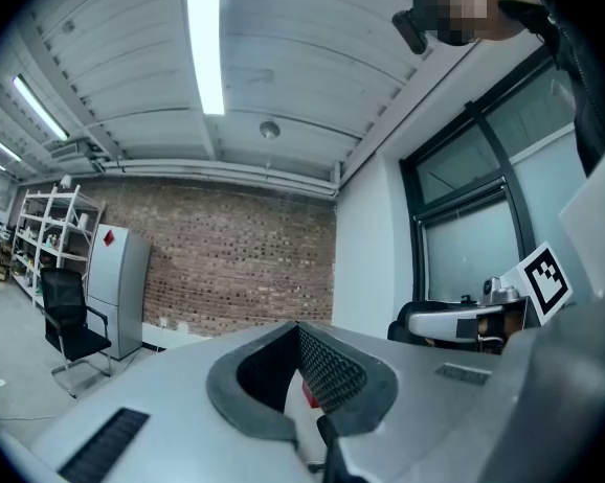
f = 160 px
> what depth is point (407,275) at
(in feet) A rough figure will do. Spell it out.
Four feet
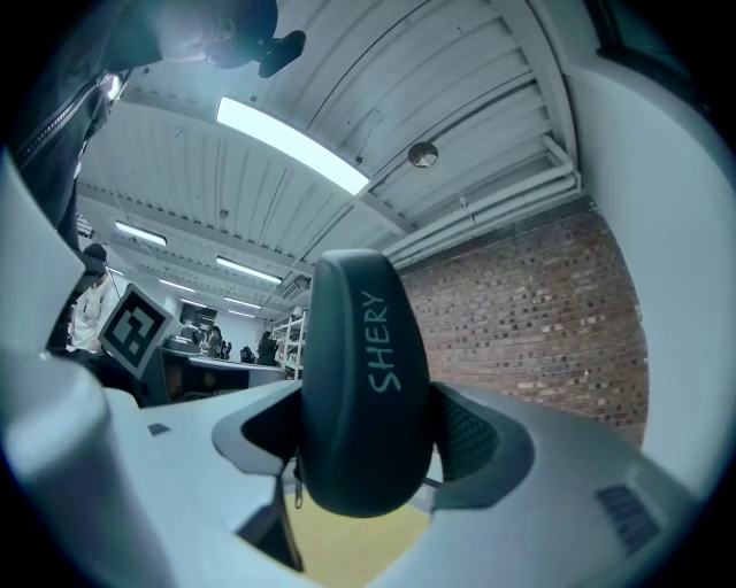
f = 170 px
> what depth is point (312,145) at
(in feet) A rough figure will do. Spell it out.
Three feet
